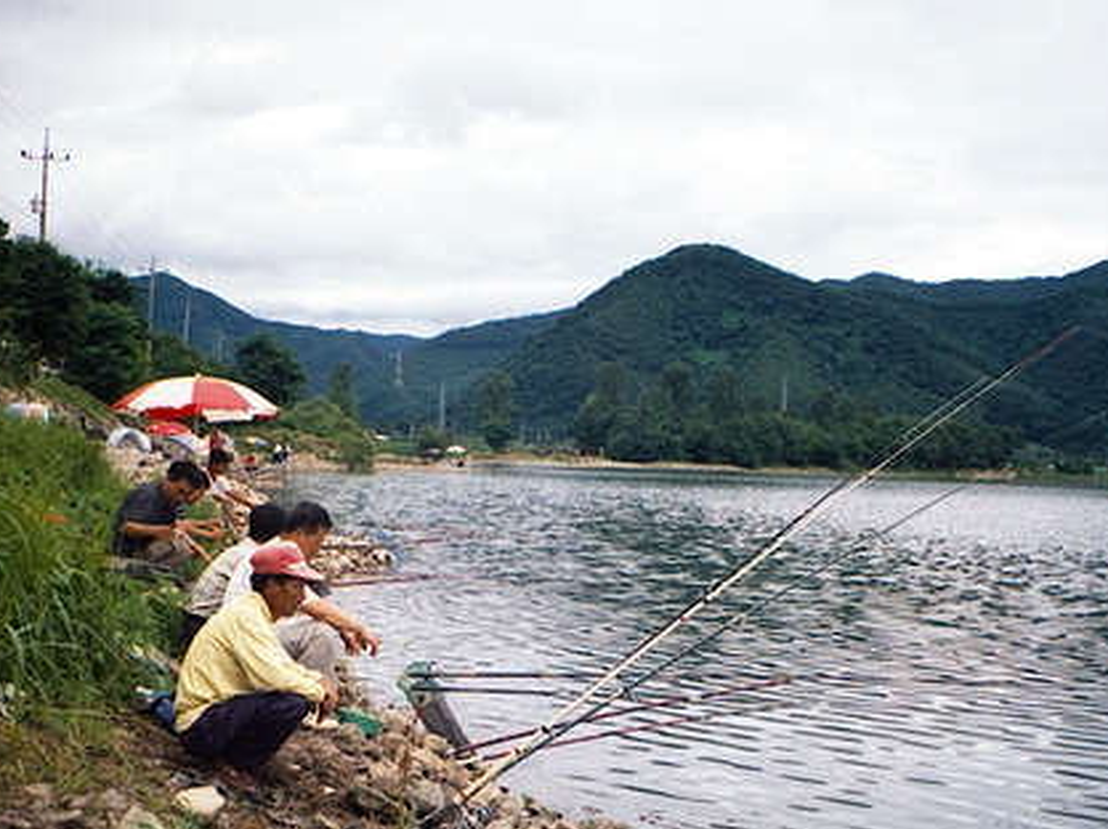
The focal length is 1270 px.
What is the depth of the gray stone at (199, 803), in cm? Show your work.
Endpoints: (173, 802), (225, 802)
True size ≈ 22.7 cm
Apparent size = 225 − 173 = 52 px
Distance from the camera = focal length × true size / apparent size = 1270 × 22.7 / 52 = 554.4 cm
